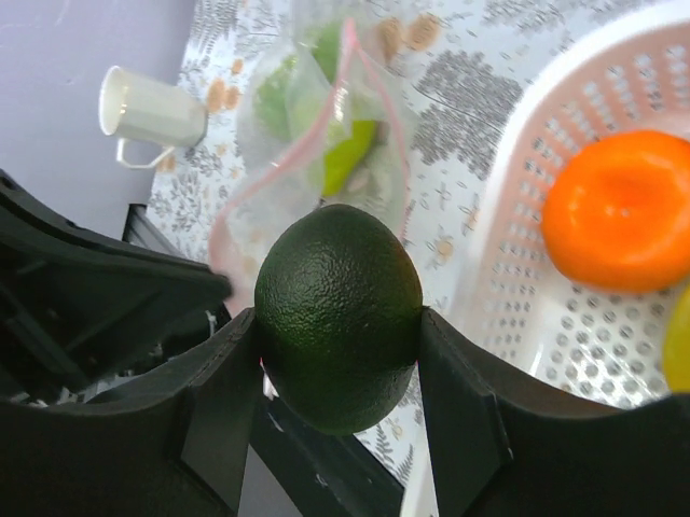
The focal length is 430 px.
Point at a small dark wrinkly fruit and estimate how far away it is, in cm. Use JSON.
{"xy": [339, 293], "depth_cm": 12.0}
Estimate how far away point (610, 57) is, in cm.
19.3
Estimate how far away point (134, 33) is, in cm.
60.8
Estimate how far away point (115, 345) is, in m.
0.207
